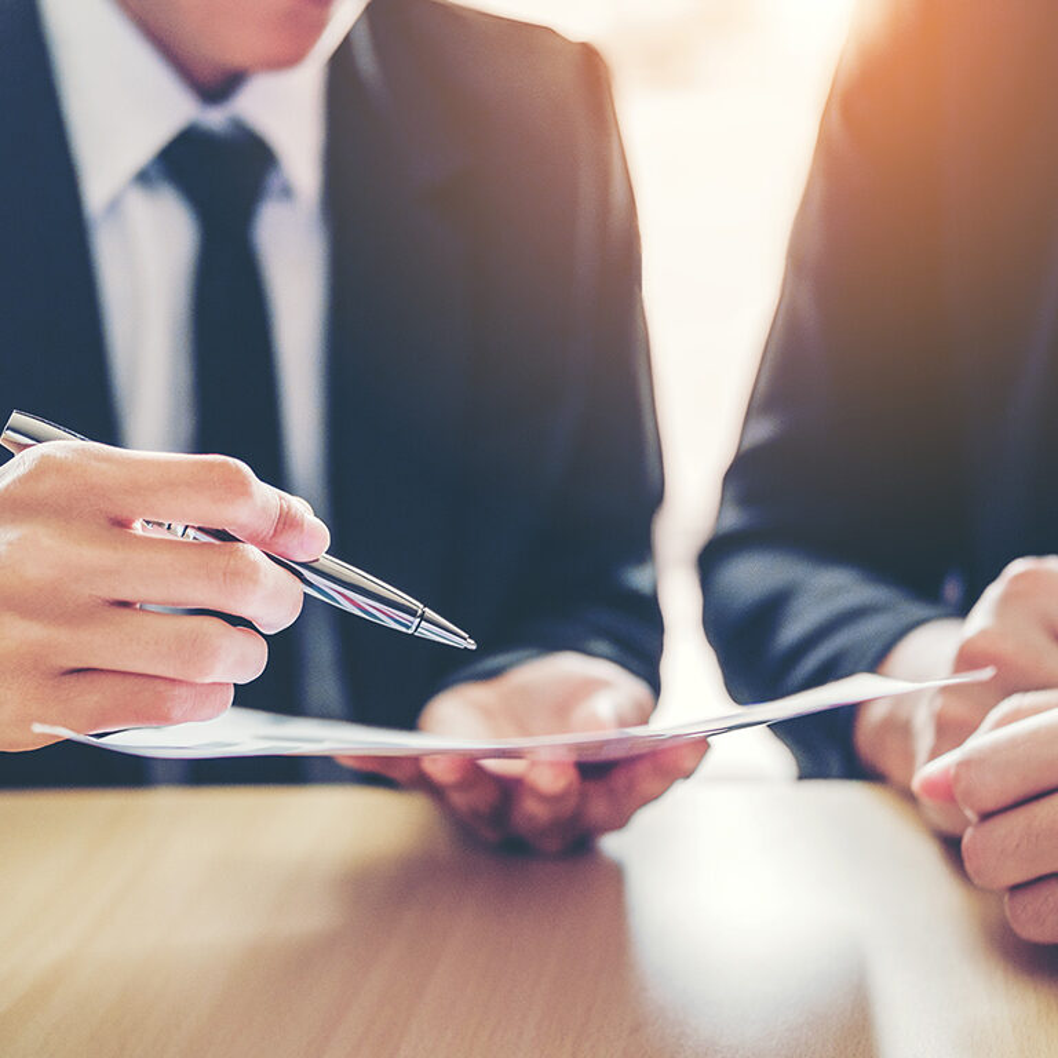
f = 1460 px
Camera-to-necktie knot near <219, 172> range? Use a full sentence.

The necktie knot near <219, 172> sits 25.2 inches from the camera.

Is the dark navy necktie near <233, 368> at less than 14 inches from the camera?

No

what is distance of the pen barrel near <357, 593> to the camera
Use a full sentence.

The distance from the camera to the pen barrel near <357, 593> is 17.3 inches.

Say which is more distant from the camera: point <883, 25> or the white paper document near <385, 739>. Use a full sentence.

Of point <883, 25> and the white paper document near <385, 739>, the more remote from the camera is point <883, 25>.

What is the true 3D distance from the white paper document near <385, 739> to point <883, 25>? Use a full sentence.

distance from the white paper document near <385, 739> to point <883, 25> is roughly 18.2 inches

